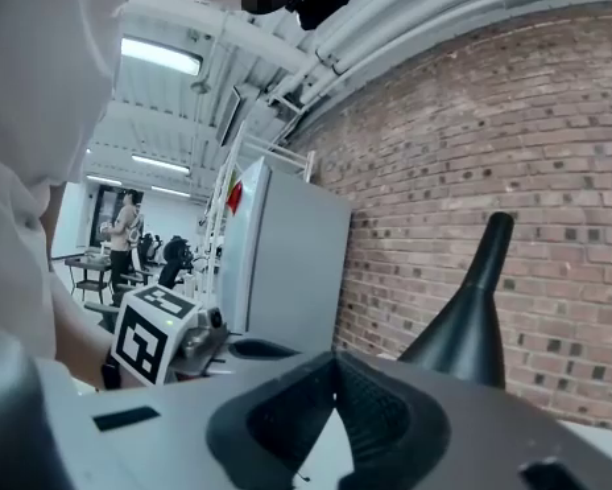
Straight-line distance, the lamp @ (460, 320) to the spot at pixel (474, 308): twenty-three millimetres.
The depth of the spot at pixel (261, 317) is eight hundred twenty millimetres.
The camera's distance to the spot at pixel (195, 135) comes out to three thousand twenty-three millimetres.
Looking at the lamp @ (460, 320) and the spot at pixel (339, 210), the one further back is the spot at pixel (339, 210).
